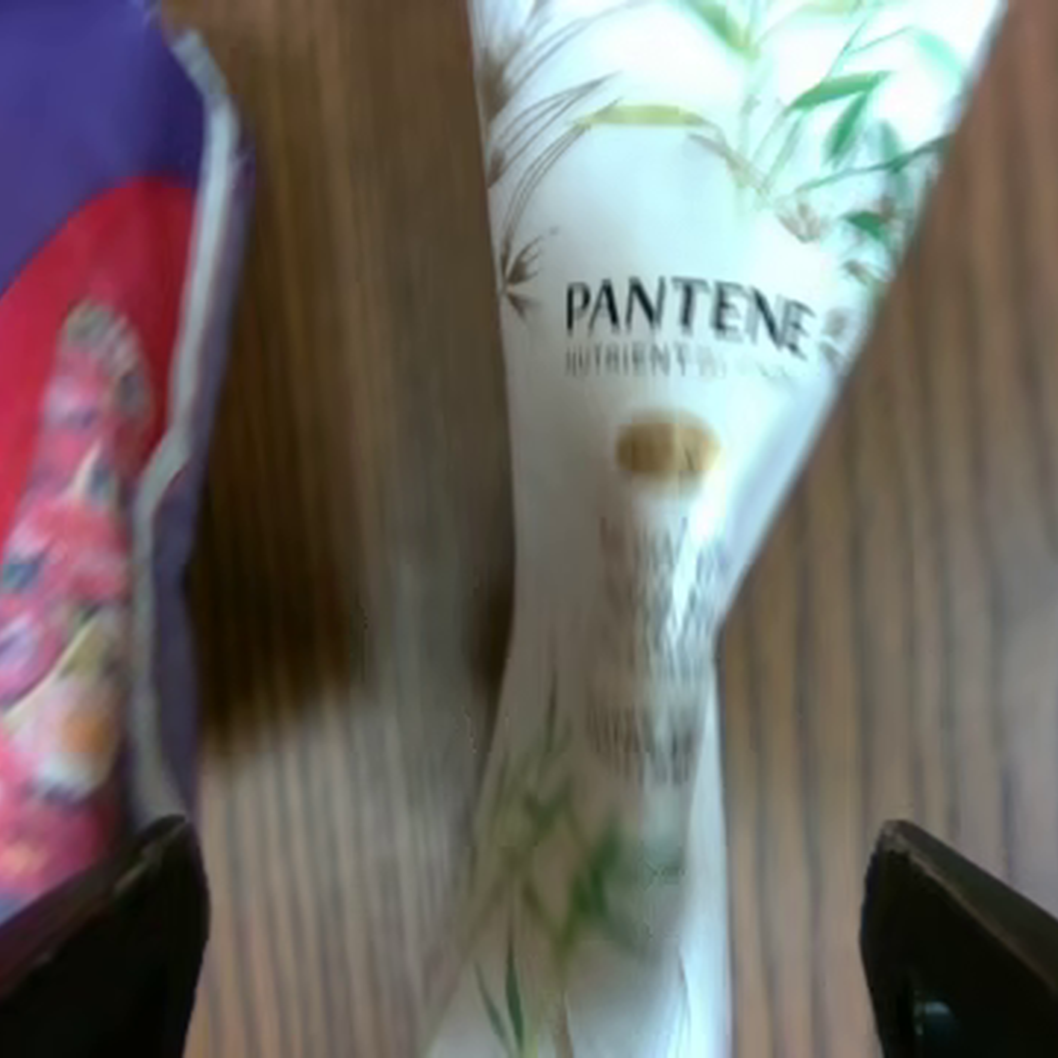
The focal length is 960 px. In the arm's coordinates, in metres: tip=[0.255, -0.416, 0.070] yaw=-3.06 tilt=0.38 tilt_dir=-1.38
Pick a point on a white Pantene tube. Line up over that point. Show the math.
White Pantene tube: at (718, 130)
Where the gripper would land: (548, 701)
Gap right in the image ≈ 0.024 m
Gap up in the image ≈ 0.089 m
Image right, in the arm's axes = (cos(yaw), sin(yaw)) = (cos(-3.06), sin(-3.06)) = (-0.997, -0.082)
Image up, in the arm's axes = (-sin(yaw), cos(yaw)) = (0.082, -0.997)
Move = gap right × image right + gap up × image up = 0.024 × (-0.997, -0.082) + 0.089 × (0.082, -0.997) = (-0.017, -0.091) m
New position = tip + move = (0.255, -0.416) + (-0.017, -0.091) = (0.238, -0.507) m
Length of the move = √((-0.017)² + (-0.091)²) = 0.093 m
Lined up to begin with (within 0.02 m)? 0.093 ≥ 0.02, so no
